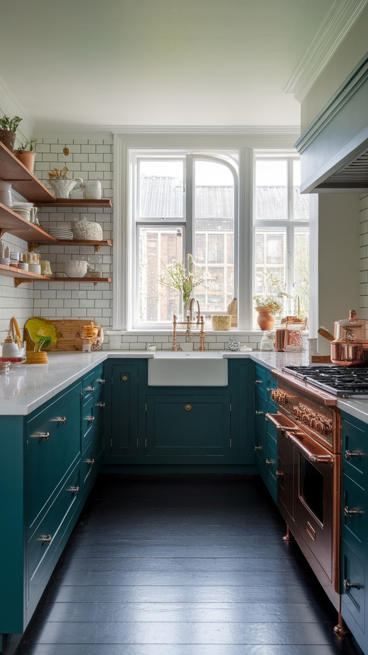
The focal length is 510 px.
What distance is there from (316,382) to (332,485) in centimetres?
51

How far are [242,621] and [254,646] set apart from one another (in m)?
0.17

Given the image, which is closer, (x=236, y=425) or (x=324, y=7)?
(x=324, y=7)

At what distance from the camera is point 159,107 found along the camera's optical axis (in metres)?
4.17

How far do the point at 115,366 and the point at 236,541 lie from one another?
1.74m

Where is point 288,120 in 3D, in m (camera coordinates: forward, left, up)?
(4.42, -0.90, 1.80)

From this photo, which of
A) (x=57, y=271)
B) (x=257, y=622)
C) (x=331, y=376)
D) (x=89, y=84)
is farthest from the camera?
(x=57, y=271)

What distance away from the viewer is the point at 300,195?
15.9ft

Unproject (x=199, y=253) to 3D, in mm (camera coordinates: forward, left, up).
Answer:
(4820, -149, 702)

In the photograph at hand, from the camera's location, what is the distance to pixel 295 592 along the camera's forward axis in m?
2.34

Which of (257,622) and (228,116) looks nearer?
(257,622)

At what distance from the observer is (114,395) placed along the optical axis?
4.09 metres

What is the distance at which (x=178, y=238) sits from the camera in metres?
4.83

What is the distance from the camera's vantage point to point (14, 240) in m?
4.05

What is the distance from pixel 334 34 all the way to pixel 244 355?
2.27m

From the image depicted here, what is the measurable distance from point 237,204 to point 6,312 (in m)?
2.30

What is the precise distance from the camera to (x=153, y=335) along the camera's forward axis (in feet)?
15.3

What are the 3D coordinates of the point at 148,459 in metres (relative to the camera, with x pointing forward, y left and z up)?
(4.08, 0.29, -1.05)

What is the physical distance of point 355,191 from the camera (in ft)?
9.18

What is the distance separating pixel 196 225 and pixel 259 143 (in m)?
0.93

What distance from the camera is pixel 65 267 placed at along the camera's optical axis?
4422mm

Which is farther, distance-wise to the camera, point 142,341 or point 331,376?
point 142,341

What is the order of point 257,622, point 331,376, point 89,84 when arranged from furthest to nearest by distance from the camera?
1. point 89,84
2. point 331,376
3. point 257,622
